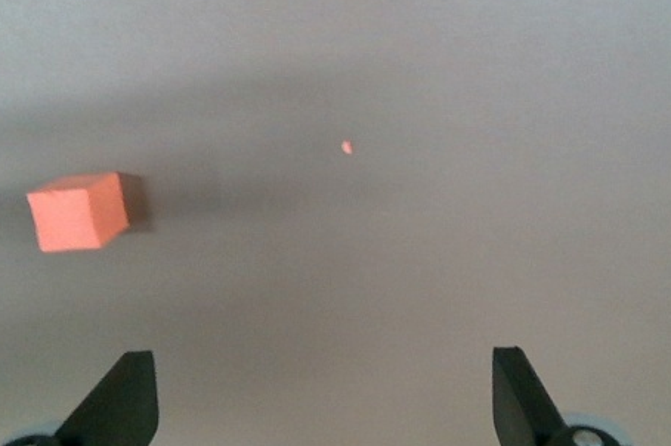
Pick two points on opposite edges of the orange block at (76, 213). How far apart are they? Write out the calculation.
True size ≈ 8.2 cm
Opposite edges: (35, 222), (123, 204)
Size in pixels = sqrt((123 - 35)^2 + (222 - 204)^2) = 90 px
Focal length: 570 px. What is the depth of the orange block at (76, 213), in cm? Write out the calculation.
Distance from the camera = focal length * true size / size in pixels = 570 * 8.2 / 90 = 51.9 cm
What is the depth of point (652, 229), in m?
0.553
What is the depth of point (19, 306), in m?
0.650
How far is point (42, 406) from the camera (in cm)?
68.6
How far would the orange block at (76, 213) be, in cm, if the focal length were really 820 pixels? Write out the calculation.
Distance from the camera = focal length * true size / size in pixels = 820 * 8.2 / 90 = 74.7 cm
